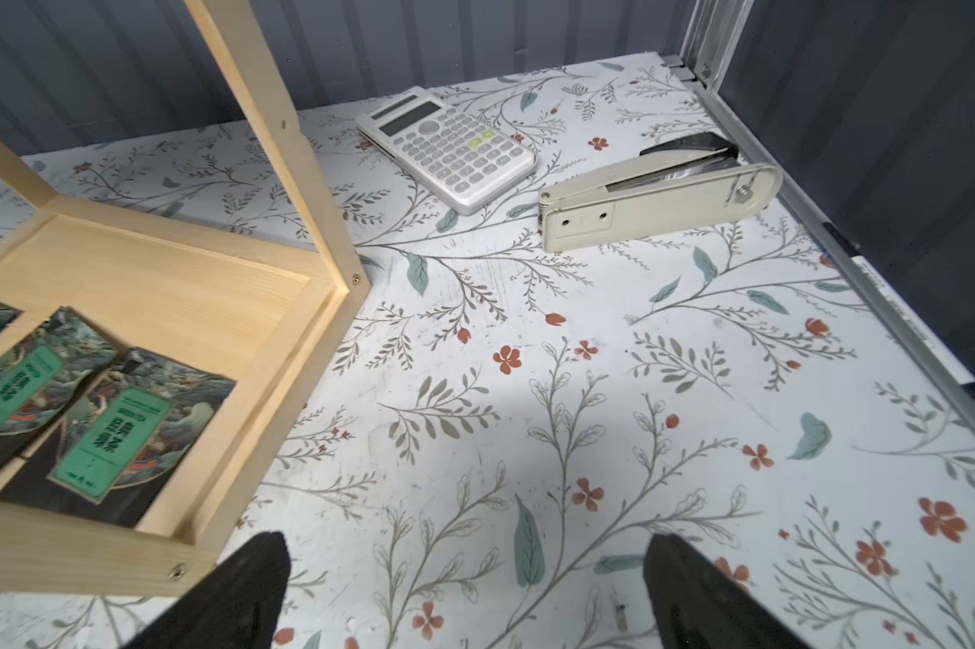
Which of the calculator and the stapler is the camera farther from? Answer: calculator
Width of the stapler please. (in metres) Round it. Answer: 0.06
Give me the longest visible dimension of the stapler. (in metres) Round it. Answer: 0.16
